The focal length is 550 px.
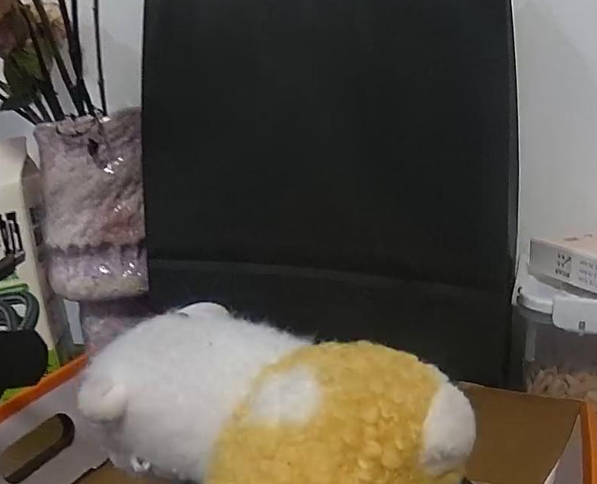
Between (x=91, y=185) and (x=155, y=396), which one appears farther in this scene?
(x=91, y=185)

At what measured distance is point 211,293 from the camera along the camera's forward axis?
38.0 cm

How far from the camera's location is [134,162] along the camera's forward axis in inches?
16.05

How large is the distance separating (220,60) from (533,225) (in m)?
0.248

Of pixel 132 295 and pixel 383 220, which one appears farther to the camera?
pixel 132 295

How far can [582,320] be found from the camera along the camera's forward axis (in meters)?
0.269

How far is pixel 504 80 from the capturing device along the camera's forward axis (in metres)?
0.262

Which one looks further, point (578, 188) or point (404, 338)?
point (578, 188)

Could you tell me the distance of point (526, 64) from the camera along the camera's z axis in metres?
0.365

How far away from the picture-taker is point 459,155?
0.285m

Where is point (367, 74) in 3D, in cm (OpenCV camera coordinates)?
(3.7, -9.6, 30.3)

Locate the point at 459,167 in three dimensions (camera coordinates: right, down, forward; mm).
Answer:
(84, -42, 286)

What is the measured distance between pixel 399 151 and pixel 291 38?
98 mm

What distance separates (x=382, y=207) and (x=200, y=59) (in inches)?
6.23

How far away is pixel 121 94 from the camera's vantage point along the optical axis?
52.6 cm

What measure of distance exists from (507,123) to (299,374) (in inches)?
8.10

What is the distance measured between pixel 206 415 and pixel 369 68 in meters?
0.235

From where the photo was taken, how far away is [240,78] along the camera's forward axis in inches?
13.55

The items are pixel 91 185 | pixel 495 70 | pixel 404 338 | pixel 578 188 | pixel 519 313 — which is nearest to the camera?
pixel 495 70

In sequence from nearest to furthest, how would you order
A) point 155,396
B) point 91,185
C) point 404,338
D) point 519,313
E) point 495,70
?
point 155,396
point 495,70
point 519,313
point 404,338
point 91,185

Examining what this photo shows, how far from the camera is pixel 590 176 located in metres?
0.361

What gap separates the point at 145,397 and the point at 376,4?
0.253 metres

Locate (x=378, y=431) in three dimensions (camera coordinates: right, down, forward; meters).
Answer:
(0.015, 0.036, 0.100)
